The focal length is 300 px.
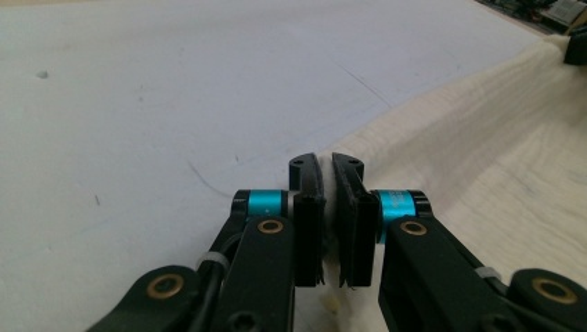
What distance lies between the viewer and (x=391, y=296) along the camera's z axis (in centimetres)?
7.3

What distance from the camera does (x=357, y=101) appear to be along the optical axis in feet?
0.709

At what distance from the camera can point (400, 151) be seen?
0.492 ft

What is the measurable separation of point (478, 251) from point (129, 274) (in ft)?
0.502

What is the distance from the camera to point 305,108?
0.200 m

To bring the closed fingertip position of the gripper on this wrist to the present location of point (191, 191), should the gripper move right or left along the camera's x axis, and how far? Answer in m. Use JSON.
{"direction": "left", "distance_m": 0.058}

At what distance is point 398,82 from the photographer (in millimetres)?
244

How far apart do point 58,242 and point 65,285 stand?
0.019 meters

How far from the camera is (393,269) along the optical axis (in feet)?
0.231

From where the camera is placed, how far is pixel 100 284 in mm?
110

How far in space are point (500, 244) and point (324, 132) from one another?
4.42 inches

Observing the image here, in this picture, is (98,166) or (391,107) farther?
(391,107)

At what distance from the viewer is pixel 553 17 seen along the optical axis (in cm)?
257.4

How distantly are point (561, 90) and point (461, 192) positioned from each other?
0.475 ft

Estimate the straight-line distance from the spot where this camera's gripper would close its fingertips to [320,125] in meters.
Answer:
0.085

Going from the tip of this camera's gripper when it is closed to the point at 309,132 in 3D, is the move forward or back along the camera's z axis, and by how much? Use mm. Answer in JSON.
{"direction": "forward", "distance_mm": 72}

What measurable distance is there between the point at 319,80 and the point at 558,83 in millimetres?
185

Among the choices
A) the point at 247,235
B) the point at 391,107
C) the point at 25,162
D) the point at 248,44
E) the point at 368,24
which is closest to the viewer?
the point at 247,235

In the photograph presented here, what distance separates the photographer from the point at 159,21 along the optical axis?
24.1 centimetres

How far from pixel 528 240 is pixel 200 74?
0.220 metres

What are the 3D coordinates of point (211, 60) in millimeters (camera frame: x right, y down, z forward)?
(-60, -77, 217)

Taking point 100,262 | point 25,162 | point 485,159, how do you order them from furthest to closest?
point 485,159 → point 25,162 → point 100,262

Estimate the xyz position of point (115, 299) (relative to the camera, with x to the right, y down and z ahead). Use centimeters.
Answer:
(-6.4, 4.8, 10.8)

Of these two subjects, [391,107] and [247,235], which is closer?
[247,235]

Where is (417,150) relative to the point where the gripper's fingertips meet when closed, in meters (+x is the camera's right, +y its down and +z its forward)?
(0.056, -0.016, 0.046)

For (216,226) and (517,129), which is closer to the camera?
(216,226)

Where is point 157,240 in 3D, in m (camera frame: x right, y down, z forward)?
(-0.057, 0.031, 0.124)
